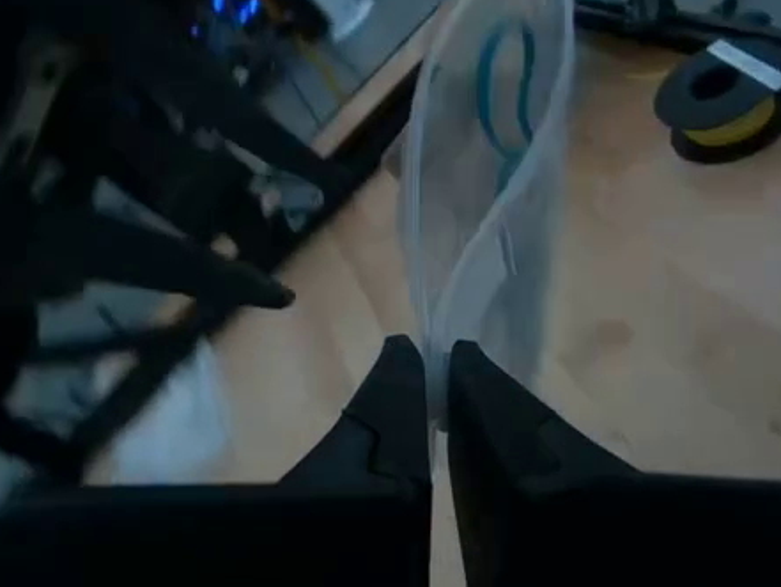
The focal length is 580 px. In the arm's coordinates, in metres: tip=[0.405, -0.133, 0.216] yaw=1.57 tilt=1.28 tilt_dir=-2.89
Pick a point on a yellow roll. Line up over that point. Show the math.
Yellow roll: at (730, 100)
Where the gripper would land: below the picture
Offset right in the picture ≈ 0.108 m
Offset up in the picture ≈ 0.234 m
Picture right, in the arm's axes = (cos(yaw), sin(yaw)) = (cos(1.57), sin(1.57)) = (0.001, 1.000)
Picture up, in the arm's axes = (-sin(yaw), cos(yaw)) = (-1.000, 0.001)
Move = offset right * picture right + offset up * picture up = 0.108 * (0.001, 1.000) + 0.234 * (-1.000, 0.001) = (-0.234, 0.108) m
New position = tip + move = (0.405, -0.133) + (-0.234, 0.108) = (0.171, -0.025) m
Length of the move = sqrt((-0.234)^2 + 0.108^2) = 0.258 m
Already lined up (within 0.02 m)? 0.258 >= 0.02, so no
